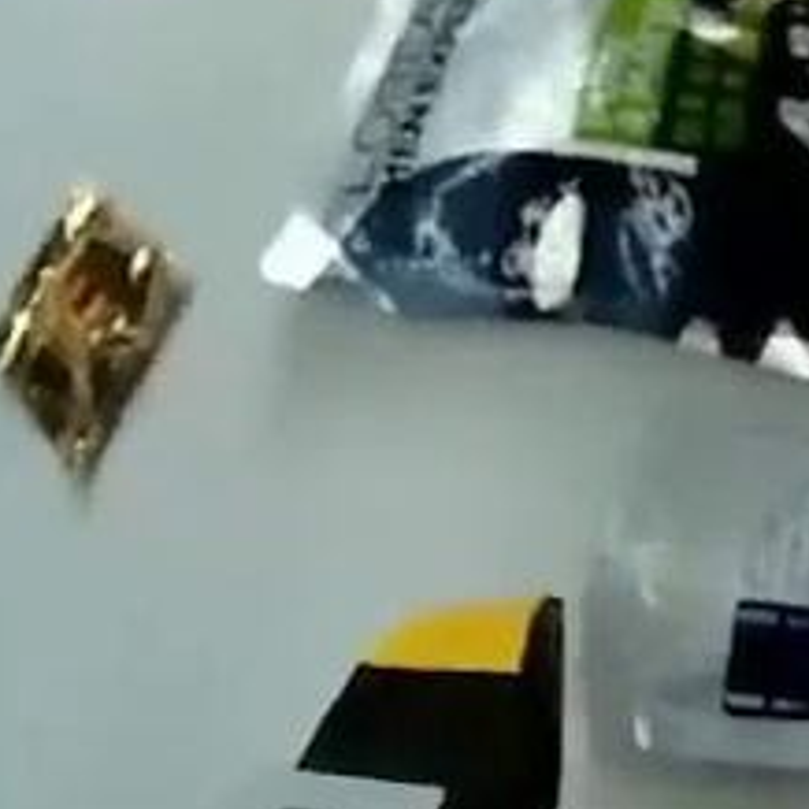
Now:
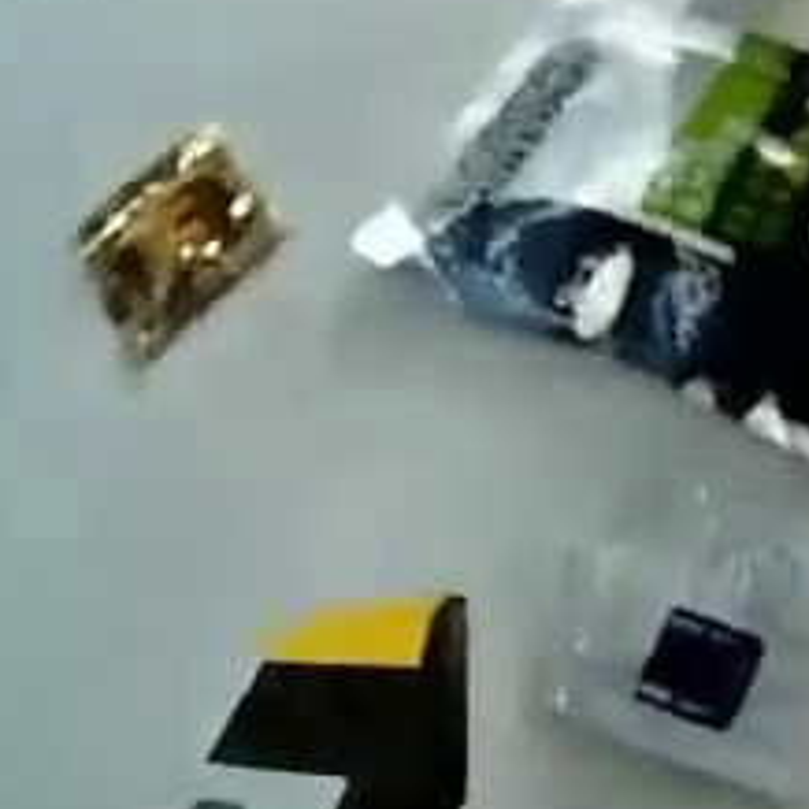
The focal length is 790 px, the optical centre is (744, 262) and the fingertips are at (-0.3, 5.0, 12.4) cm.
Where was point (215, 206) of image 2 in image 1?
[113, 273]
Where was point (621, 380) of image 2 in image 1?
[603, 346]
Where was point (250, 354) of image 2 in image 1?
[190, 427]
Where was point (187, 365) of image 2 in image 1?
[129, 459]
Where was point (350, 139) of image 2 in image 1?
[239, 157]
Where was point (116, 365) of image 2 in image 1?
[61, 483]
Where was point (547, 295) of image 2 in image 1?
[493, 267]
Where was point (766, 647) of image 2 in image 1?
out of view
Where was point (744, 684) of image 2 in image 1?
out of view
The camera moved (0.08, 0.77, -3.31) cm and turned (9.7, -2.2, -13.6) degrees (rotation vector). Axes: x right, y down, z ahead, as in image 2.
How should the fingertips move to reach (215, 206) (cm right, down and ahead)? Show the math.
Same point in image 1: (113, 273)
Lens distortion: too large to triangulate
Depth ≈ 19.7 cm
Right of the camera ≈ -15.9 cm
Down from the camera ≈ -1.7 cm
From the fingertips = (right, down, depth) - fingertips = (-15.9, -1.7, 19.7) - (-0.3, 5.0, 12.4) = (-15.6, -6.7, 7.3) cm
Would the fingertips close on that exact spot? no
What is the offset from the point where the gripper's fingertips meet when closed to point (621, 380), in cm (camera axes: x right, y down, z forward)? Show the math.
Same point in image 1: (603, 346)
Lens distortion: small
Without the rotation = (603, 346) rotated by (-9.7, 2.2, 13.6) degrees = (598, 449)
Parallax in y = 449 - 380 = 69 px
Pixels from centre = 449 - 262 = 187 px
Depth = (focal length * move down - pixels from centre * move ahead) / parallax = (790 * 0.77 - 187 * (-3.31)) / 69 = (608.3 - (-618.97)) / 69 = 1227.27 / 69 = 17.8 cm
Right of the camera = (x - centre x) * depth / focal length = (621 - 744) * 17.8 / 790 = -2.8 cm
Down from the camera = (y - centre y) * depth / focal length = (380 - 262) * 17.8 / 790 = 2.7 cm
From the fingertips = (right, down, depth) - fingertips = (-2.8, 2.7, 17.8) - (-0.3, 5.0, 12.4) = (-2.5, -2.3, 5.4) cm
Would the fingertips close on that exact spot? no
